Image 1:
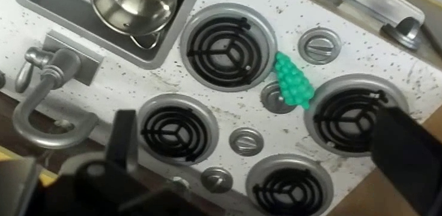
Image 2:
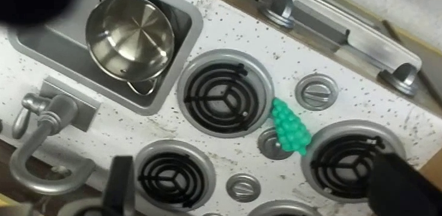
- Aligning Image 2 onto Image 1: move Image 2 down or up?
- up
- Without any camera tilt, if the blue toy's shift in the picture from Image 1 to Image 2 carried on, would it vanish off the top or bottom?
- bottom
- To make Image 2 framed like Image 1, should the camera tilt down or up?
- down
